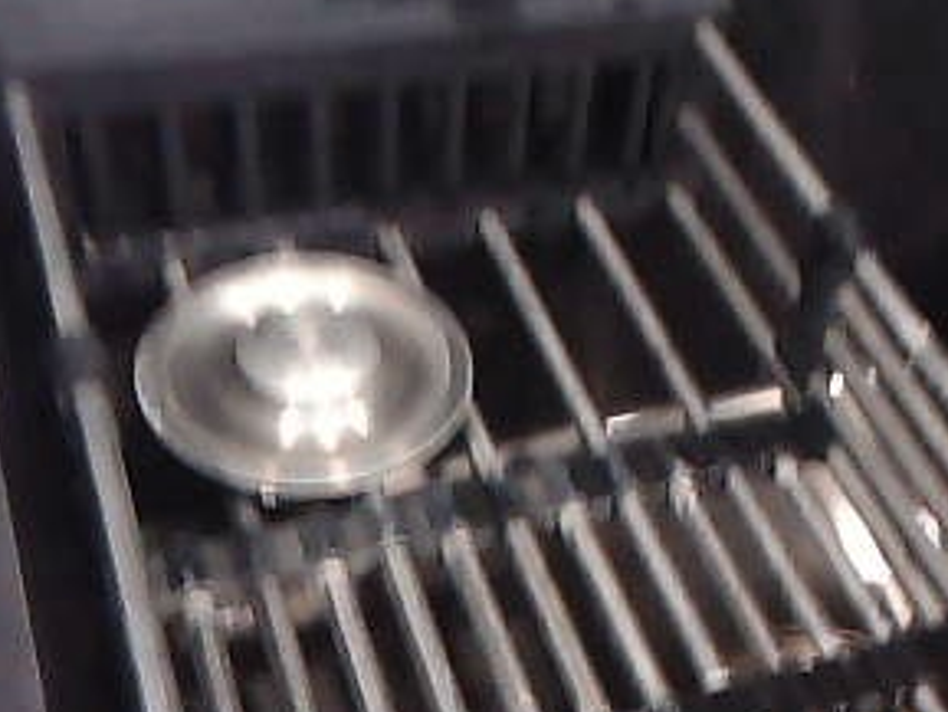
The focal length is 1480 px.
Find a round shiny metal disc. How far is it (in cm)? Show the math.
Position in the image: (306, 375)
Edge pixels: (136, 375), (470, 375)
Size in pixels = 470 - 136 = 334 px
Actual size ≈ 8.5 cm
Distance = focal length * actual size / size in pixels = 1480 * 8.5 / 334 = 37.7 cm
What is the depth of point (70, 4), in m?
0.393
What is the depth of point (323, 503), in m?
0.385
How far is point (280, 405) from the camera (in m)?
0.384
